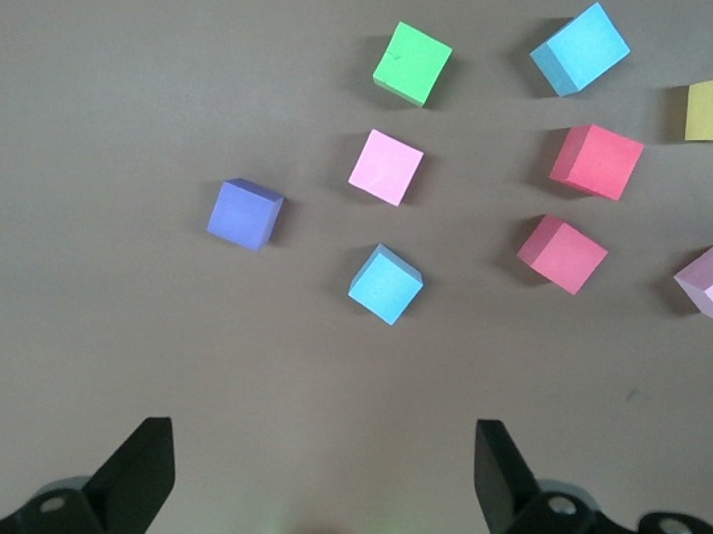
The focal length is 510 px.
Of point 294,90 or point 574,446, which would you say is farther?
point 574,446

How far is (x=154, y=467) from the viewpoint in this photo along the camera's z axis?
0.139m

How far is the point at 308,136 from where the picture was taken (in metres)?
0.593

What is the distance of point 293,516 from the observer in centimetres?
71.2

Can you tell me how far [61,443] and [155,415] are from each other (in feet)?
0.474

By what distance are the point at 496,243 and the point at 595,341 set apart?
0.177 m

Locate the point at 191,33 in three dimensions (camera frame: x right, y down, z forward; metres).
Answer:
(-0.188, -0.265, 0.573)

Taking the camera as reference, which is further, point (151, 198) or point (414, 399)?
point (414, 399)

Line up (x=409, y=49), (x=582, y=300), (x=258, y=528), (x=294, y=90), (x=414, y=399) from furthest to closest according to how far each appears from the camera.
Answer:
(x=258, y=528)
(x=414, y=399)
(x=582, y=300)
(x=294, y=90)
(x=409, y=49)

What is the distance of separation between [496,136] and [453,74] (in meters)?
0.086

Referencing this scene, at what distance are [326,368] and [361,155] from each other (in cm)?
27.8

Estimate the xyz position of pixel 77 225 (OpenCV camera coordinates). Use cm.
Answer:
(-34.6, -5.2, 63.1)

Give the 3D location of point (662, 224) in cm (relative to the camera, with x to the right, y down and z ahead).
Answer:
(35.8, -5.1, 59.6)

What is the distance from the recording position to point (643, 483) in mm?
672

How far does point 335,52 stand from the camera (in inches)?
22.44

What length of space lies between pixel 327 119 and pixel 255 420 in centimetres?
39.8

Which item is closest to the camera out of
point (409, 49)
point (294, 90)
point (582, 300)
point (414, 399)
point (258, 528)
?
point (409, 49)

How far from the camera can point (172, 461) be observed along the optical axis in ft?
0.513

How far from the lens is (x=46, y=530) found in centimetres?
9.7

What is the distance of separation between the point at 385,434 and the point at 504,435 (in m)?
0.563

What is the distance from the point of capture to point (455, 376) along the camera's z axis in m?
0.652

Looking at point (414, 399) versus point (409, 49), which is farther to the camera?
point (414, 399)

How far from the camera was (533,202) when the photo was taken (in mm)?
598
